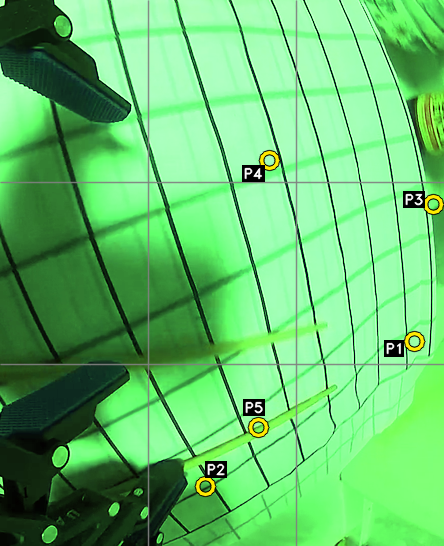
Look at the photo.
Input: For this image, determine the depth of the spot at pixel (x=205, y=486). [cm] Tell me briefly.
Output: Estimated at 19.2 cm.
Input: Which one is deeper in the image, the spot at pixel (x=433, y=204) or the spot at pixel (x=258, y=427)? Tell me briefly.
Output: The spot at pixel (x=433, y=204), by depth.
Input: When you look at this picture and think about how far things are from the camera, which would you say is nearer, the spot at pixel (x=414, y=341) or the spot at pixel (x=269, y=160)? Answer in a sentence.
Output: That would be the spot at pixel (x=269, y=160).
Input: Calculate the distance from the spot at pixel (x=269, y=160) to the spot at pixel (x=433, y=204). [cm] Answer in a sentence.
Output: The distance is about 25.7 cm.
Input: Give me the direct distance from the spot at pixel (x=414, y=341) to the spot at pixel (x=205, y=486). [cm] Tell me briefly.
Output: Just about 24.9 cm.
